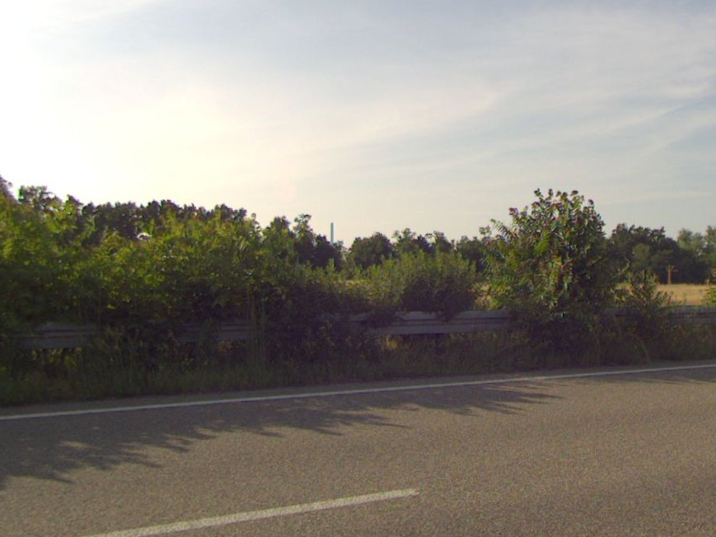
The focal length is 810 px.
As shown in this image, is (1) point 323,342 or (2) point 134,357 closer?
(2) point 134,357

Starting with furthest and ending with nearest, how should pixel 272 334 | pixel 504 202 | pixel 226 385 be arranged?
pixel 504 202 > pixel 272 334 > pixel 226 385

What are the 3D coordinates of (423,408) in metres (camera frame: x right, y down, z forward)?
(0.64, 1.28, 7.74)

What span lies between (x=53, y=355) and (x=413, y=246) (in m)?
5.02

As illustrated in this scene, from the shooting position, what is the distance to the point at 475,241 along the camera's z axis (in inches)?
498

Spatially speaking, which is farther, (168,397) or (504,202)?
(504,202)

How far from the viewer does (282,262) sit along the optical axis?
34.8 ft

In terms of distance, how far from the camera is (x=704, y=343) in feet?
12.5

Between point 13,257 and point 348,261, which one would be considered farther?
point 348,261

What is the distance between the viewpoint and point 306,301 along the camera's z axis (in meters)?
10.5

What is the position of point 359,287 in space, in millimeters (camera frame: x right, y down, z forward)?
(40, 241, 11007)

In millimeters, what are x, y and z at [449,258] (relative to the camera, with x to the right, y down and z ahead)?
(1330, -137, 11589)

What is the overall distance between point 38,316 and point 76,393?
129 cm

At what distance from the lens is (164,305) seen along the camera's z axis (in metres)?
9.84

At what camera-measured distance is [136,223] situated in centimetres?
1037

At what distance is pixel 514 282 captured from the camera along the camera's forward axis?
38.3ft

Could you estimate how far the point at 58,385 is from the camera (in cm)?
849

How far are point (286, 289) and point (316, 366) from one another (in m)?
1.24

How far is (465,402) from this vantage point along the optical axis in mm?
8137

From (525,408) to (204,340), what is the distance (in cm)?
383

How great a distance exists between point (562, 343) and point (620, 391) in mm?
7215

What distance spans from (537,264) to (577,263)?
735mm

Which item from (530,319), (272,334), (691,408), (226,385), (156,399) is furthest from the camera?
(530,319)
